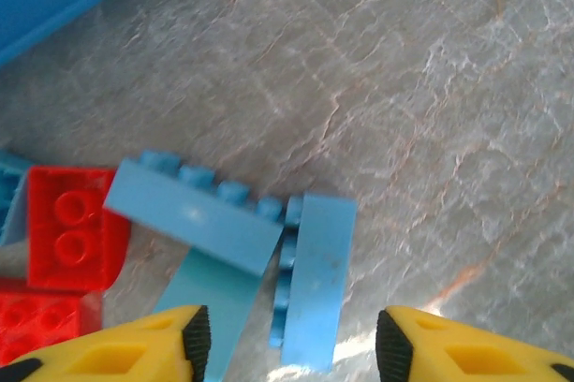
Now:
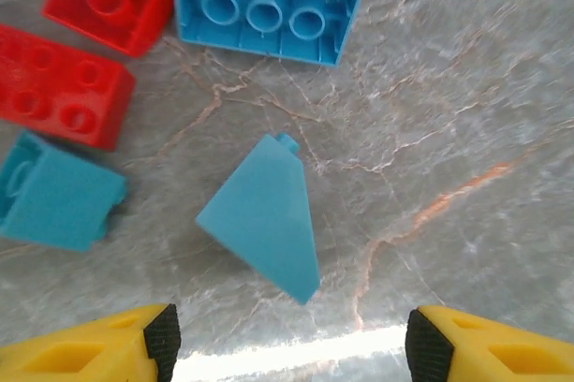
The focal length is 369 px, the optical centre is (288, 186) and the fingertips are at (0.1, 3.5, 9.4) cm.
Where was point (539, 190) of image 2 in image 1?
[520, 284]
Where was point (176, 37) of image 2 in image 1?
[143, 240]
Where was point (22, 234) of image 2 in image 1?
out of view
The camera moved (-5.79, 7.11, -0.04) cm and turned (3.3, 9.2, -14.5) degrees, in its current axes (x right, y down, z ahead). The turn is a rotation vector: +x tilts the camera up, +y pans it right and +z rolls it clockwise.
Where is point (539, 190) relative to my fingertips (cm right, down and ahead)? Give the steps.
Same point in image 1: (520, 284)
Lens distortion: small
Without the rotation = (520, 284) rotated by (-3.3, -9.2, 14.5) degrees = (417, 344)
Shift in y = 344 - 190 = 154 px
Pixels from centre = 344 - 186 = 158 px
Depth = (focal length * move down - pixels from centre * move ahead) / shift = (369 * 7.11 - 158 * (-0.04)) / 154 = (2623.59 - (-6.32)) / 154 = 2629.91 / 154 = 17.1 cm
Right of the camera ~ 11.8 cm
Down from the camera ~ 0.2 cm
Offset = (right, down, depth) - fingertips = (11.8, 0.2, 17.1) - (0.1, 3.5, 9.4) = (11.7, -3.3, 7.7) cm
If I closed now, would that point be between the fingertips? no
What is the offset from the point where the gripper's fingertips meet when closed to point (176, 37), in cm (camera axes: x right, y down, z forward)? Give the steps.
Same point in image 1: (143, 240)
Lens distortion: small
Without the rotation = (143, 240) rotated by (-3.3, -9.2, 14.5) degrees = (55, 218)
Shift in y = 218 - 37 = 181 px
Pixels from centre = 218 - 186 = 32 px
Depth = (focal length * move down - pixels from centre * move ahead) / shift = (369 * 7.11 - 32 * (-0.04)) / 181 = (2623.59 - (-1.28)) / 181 = 2624.87 / 181 = 14.5 cm
Right of the camera = (x - centre x) * depth / focal length = (176 - 288) * 14.5 / 369 = -4.4 cm
Down from the camera = (y - centre y) * depth / focal length = (37 - 186) * 14.5 / 369 = -5.9 cm
Offset = (right, down, depth) - fingertips = (-4.4, -5.9, 14.5) - (0.1, 3.5, 9.4) = (-4.5, -9.4, 5.1) cm
If I closed now, would that point be between the fingertips? no
